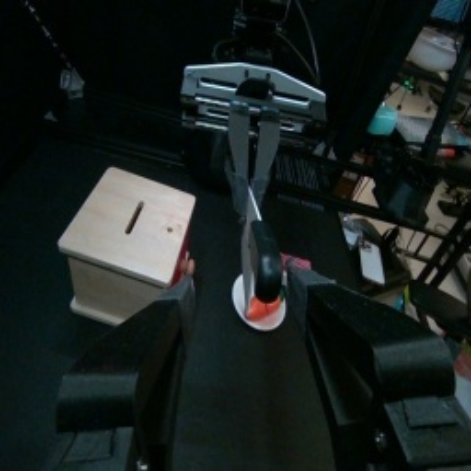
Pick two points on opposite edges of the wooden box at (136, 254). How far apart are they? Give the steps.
Real size ≈ 14.7 cm
Edges: (67, 230), (178, 269)
Size in pixels = √((178 - 67)² + (269 - 230)²) = 118 px
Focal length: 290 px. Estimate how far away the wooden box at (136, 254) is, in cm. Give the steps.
Distance = focal length × real size / size in pixels = 290 × 14.7 / 118 = 36.1 cm
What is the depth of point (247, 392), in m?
0.424
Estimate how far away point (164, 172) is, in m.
0.665
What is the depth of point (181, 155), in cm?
69.2
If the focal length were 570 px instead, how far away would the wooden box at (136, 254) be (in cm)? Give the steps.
Distance = focal length × real size / size in pixels = 570 × 14.7 / 118 = 71.0 cm
